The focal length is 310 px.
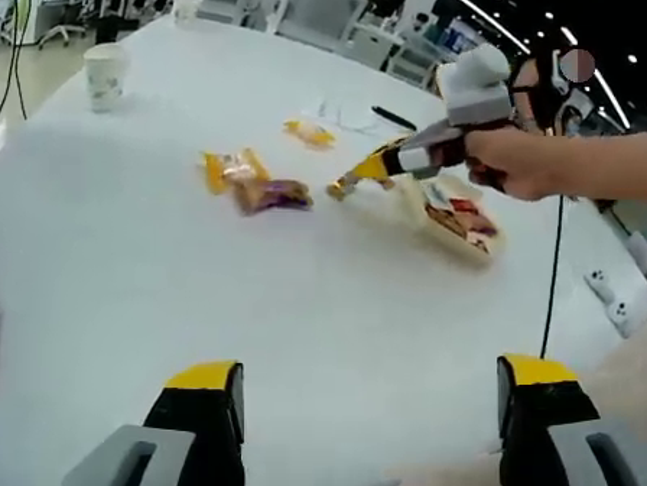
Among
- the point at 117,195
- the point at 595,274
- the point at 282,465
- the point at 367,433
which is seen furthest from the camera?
the point at 595,274

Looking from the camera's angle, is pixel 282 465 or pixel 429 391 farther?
pixel 429 391

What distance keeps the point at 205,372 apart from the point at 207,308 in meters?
0.144

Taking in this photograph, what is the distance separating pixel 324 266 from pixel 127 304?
190mm

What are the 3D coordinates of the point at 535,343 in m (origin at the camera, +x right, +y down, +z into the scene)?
(0.290, 0.150, 0.339)

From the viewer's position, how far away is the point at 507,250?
47.3cm

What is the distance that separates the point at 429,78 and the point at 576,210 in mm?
2525

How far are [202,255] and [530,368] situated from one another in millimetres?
256

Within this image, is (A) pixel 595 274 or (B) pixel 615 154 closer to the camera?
(B) pixel 615 154

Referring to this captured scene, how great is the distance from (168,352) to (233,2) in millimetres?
1980

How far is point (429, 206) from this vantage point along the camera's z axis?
0.433m

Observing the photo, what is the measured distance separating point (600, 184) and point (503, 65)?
0.148 m

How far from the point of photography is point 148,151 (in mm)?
314

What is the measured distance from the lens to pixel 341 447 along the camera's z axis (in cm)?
19.2

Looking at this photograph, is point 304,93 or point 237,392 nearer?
point 237,392

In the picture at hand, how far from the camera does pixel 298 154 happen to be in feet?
1.390

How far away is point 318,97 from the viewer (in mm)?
601

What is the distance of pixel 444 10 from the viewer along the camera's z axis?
9.521 ft

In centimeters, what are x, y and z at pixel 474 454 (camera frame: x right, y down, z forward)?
(13.0, 20.2, 20.9)

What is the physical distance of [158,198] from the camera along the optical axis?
27.9 cm

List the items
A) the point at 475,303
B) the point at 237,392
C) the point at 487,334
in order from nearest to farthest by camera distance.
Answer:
the point at 237,392
the point at 487,334
the point at 475,303

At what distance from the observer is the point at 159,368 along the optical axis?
18.5cm

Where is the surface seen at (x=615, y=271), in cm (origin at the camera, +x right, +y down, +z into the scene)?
(107.1, 13.6, 74.5)
